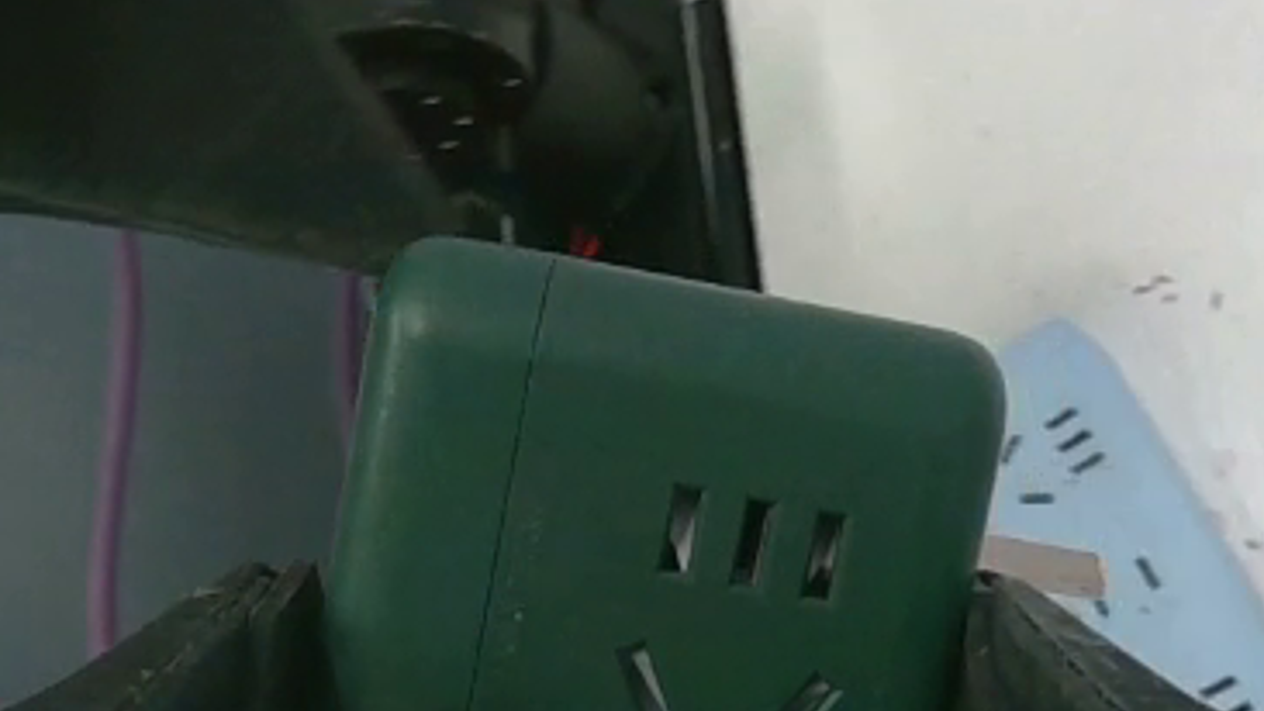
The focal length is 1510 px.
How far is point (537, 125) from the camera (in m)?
0.408
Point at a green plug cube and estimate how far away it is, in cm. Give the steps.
Pixel: (671, 464)
Endpoints: (339, 529), (957, 642)
Apparent size = √((957 − 339)² + (642 − 529)²) = 628 px
Actual size ≈ 5.5 cm
Depth = focal length × actual size ÷ apparent size = 1510 × 5.5 ÷ 628 = 13.2 cm
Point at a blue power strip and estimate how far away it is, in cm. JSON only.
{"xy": [1089, 491], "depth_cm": 34.1}
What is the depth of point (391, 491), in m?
0.128
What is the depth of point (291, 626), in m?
0.134
